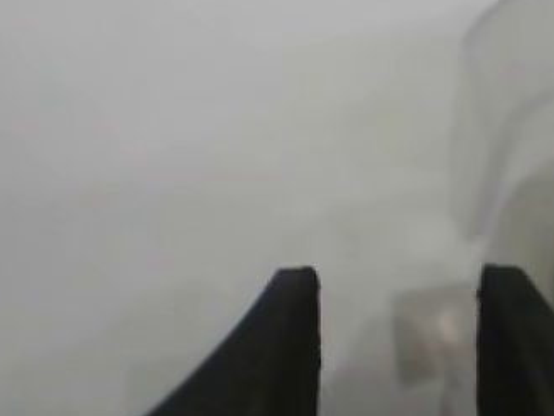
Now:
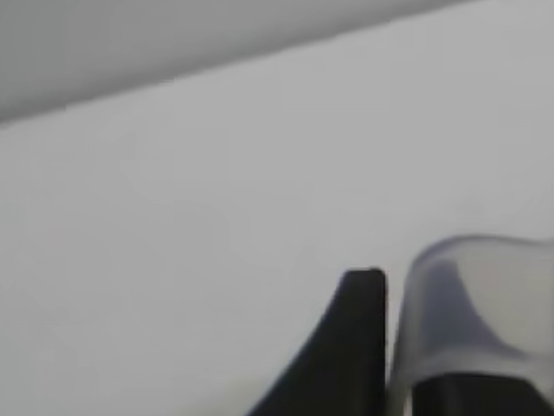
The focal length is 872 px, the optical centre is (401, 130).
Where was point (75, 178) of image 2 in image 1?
out of view
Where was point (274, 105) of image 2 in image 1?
out of view
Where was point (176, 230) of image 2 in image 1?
out of view
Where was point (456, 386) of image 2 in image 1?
on the gripper
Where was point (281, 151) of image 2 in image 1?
out of view
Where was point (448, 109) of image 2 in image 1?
out of view
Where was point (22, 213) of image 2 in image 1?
out of view
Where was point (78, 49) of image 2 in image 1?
out of view
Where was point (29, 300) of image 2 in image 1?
out of view
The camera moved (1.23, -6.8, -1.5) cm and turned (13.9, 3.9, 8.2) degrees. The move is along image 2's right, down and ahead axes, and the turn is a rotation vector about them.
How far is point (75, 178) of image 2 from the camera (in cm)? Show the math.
Same point in image 1: out of view, so can't triangulate
Estimated depth ≈ 32.4 cm
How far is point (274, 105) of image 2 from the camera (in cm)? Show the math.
Same point in image 1: out of view, so can't triangulate
Estimated depth ≈ 35.8 cm
